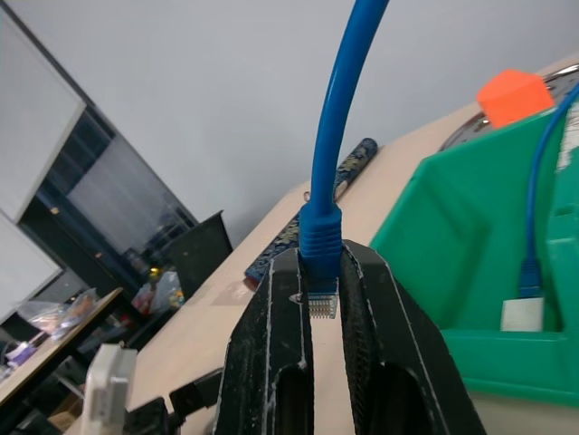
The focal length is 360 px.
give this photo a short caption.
gripper holding a blue cable
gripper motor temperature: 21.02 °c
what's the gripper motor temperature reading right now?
21.02 °c
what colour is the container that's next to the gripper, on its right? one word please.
green
If you measured straight from the white block at (523, 314) to the spot at pixel (498, 151) with a ruler, what would you get?
12.6 centimeters.
Depth-wise, how much farther is the spot at pixel (526, 228) than the spot at pixel (341, 268)?
14.6 centimeters.
Work out whether the spot at pixel (414, 343) or the white block at (523, 314) is the more distant one.
The white block at (523, 314).
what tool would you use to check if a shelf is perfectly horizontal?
a spirit level
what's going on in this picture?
a black gripper is holding a blue cable by its plug over a pale table, with a green container off to the right.
